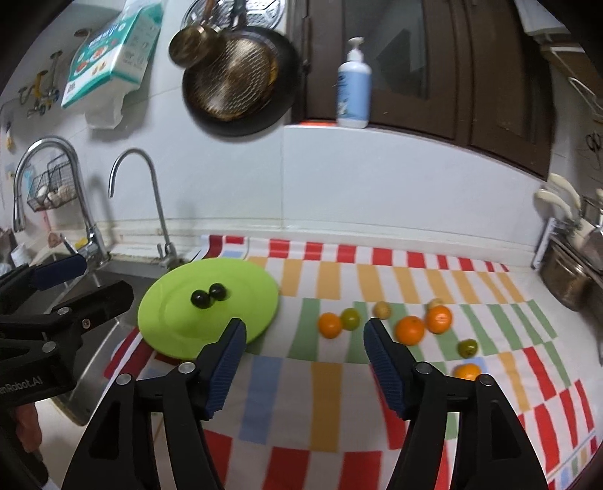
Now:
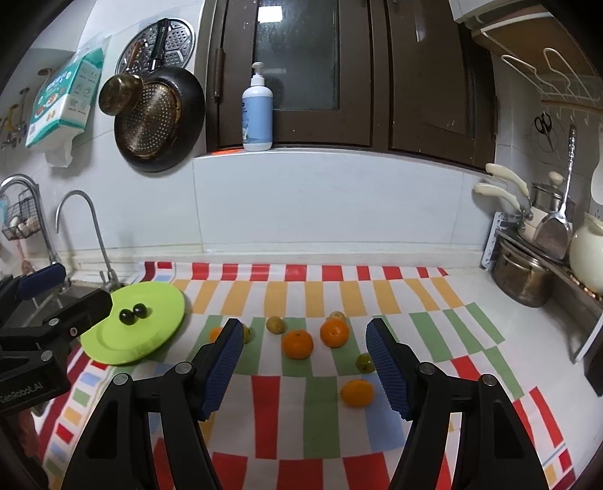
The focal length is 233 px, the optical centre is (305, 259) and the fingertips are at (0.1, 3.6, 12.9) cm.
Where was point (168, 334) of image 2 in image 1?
[266, 319]
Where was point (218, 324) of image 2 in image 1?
[318, 309]
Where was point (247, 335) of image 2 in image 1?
[350, 321]
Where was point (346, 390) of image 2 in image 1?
[455, 374]
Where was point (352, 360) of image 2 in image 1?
[453, 346]
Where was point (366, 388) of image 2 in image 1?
[475, 372]
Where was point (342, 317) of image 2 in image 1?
[442, 304]
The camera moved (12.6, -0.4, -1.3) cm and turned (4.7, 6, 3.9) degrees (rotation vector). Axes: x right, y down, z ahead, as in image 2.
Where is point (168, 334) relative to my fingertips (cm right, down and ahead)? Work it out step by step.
Same point in image 1: (266, 319)
Lens distortion: too large to triangulate
Estimated depth ≈ 28.5 cm
Right of the camera ≈ -20.0 cm
Down from the camera ≈ 10.9 cm
From the fingertips = (right, down, depth) - fingertips = (-20.0, 10.9, 28.5) - (0.1, 3.6, 12.9) = (-20.1, 7.3, 15.6) cm
Is that point where the fingertips would close? no
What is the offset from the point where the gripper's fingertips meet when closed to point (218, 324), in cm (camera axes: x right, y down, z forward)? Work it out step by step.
Same point in image 1: (318, 309)
Lens distortion: too large to triangulate
Estimated depth ≈ 34.2 cm
Right of the camera ≈ -13.8 cm
Down from the camera ≈ 10.3 cm
From the fingertips = (right, down, depth) - fingertips = (-13.8, 10.3, 34.2) - (0.1, 3.6, 12.9) = (-13.9, 6.7, 21.3) cm
Is that point where the fingertips would close? no
